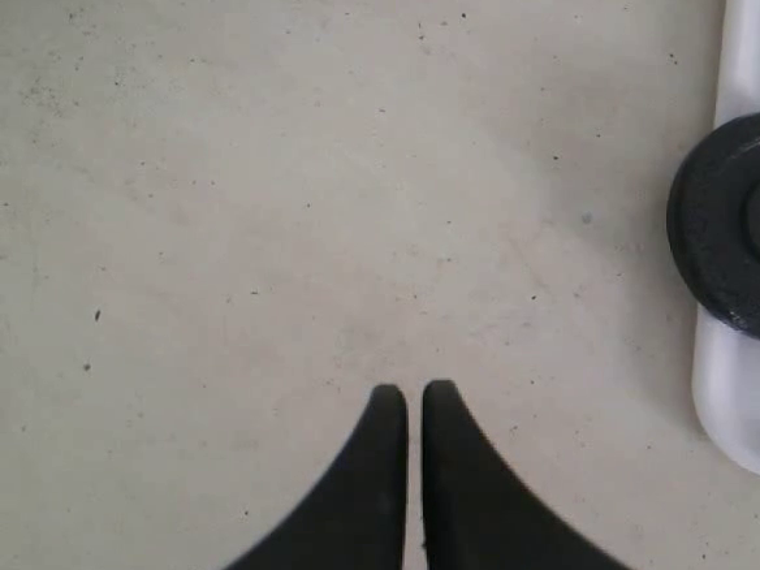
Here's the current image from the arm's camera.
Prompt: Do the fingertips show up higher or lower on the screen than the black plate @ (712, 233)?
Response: Lower

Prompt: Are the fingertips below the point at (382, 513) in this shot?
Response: No

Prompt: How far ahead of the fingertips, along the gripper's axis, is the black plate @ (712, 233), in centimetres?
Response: About 13.3 cm

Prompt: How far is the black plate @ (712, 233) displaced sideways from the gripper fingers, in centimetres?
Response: Right 11.7 cm

